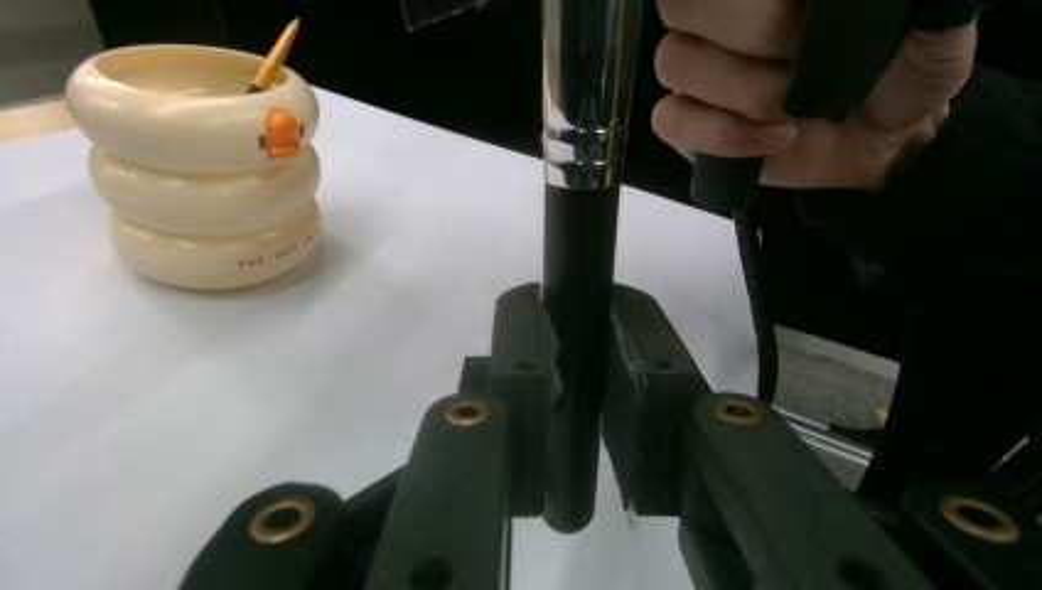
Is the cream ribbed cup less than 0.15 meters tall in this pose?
Yep
